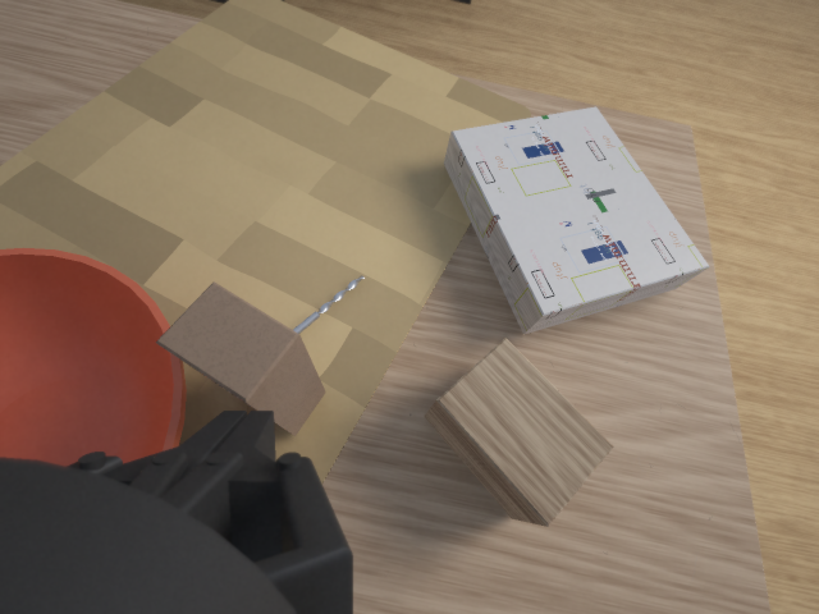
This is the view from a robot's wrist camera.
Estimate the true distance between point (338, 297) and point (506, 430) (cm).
11.2
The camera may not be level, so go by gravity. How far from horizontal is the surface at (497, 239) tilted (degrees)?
89
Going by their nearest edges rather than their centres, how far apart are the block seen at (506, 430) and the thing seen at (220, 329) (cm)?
5.0
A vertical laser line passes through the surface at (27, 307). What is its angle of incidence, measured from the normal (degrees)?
56
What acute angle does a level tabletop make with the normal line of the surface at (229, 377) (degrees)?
89
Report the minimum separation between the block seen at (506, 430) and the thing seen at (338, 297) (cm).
7.5
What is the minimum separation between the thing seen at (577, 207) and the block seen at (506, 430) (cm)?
2.9
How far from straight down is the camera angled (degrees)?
25
